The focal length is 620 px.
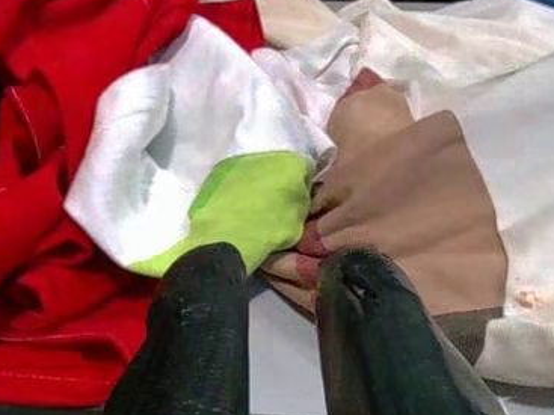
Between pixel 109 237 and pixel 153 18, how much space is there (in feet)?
0.40

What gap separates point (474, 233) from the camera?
239 millimetres

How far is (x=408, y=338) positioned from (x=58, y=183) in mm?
190

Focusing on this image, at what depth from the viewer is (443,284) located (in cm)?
23.2

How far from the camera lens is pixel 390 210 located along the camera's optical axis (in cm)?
25.3

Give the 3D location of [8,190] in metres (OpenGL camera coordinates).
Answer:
(-0.099, 0.006, -0.219)

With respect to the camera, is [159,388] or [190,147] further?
[190,147]

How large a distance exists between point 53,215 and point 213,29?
5.08 inches

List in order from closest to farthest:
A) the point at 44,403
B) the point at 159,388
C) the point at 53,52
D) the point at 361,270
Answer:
1. the point at 159,388
2. the point at 361,270
3. the point at 44,403
4. the point at 53,52

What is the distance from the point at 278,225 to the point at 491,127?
115 mm

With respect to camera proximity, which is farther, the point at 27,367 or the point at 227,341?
the point at 27,367

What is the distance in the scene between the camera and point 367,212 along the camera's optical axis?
0.25 meters

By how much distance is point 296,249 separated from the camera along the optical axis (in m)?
0.26

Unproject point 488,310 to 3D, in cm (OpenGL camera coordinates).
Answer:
(7.5, -3.7, -22.3)

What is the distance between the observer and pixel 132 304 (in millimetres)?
230

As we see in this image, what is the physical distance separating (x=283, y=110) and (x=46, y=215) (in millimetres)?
115

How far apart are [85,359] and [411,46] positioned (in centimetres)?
36.5

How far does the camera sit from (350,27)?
50.5 centimetres

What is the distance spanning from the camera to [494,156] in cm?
28.0

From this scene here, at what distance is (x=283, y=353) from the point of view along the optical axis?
0.749ft

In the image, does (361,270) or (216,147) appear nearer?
(361,270)

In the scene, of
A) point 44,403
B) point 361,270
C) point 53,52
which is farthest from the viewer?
point 53,52

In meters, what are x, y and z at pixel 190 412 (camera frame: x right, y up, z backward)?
(-0.008, -0.020, -0.059)
